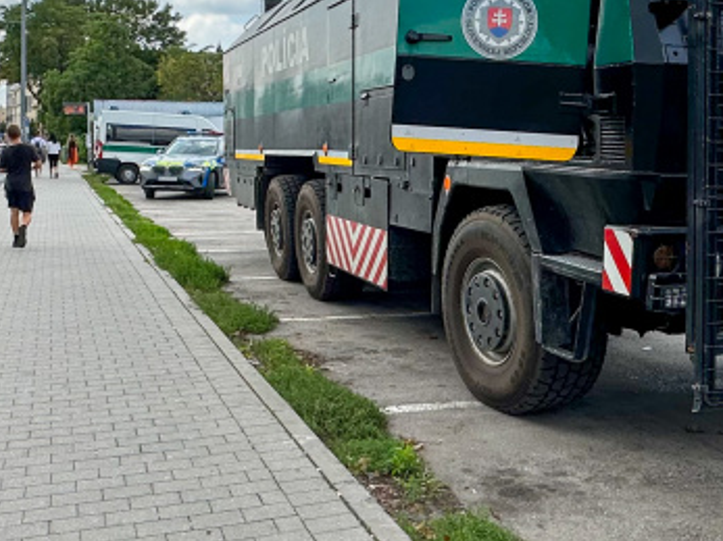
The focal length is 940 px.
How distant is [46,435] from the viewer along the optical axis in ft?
16.0

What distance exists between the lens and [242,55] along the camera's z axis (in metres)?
12.6

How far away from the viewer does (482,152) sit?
505cm

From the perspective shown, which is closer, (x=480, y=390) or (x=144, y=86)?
(x=480, y=390)

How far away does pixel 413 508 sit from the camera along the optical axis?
413 centimetres

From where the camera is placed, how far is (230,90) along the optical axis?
13538mm

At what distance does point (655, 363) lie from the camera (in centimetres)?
687

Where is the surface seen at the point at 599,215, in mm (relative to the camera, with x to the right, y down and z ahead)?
(1078, -264, 4285)

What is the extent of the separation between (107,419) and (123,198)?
19912mm

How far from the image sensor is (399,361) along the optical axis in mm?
7004

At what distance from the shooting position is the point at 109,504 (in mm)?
3997

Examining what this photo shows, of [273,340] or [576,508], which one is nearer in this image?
[576,508]

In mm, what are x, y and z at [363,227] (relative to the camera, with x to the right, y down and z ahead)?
(16, -360, 7452)

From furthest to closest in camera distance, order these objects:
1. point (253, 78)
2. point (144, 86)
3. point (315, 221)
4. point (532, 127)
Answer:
point (144, 86), point (253, 78), point (315, 221), point (532, 127)

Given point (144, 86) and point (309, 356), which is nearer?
point (309, 356)

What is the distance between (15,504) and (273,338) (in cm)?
370

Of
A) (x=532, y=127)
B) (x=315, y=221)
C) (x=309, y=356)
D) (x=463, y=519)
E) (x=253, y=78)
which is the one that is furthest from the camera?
(x=253, y=78)

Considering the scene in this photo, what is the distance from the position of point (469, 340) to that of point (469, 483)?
47.8 inches

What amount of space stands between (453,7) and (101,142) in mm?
33452

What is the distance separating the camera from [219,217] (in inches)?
780

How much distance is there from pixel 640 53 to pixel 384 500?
2275 mm

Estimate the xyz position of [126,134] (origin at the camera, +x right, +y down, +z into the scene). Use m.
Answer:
(-9.17, -5.40, 36.26)

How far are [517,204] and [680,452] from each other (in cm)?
152
